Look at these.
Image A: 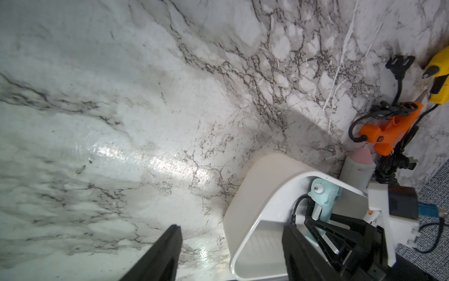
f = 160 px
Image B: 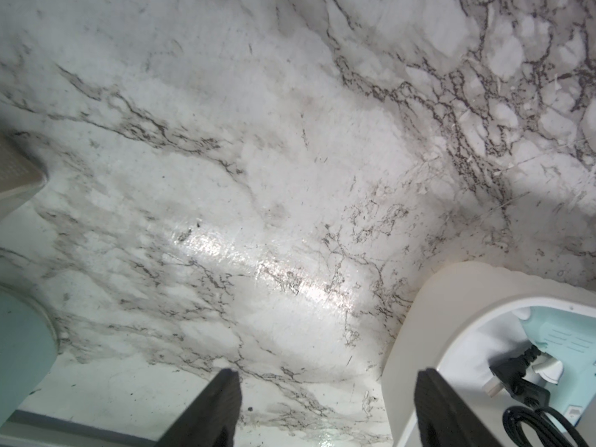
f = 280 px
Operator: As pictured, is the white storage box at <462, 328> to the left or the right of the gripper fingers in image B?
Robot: right
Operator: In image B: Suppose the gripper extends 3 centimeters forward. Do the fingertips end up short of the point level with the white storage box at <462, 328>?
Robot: yep
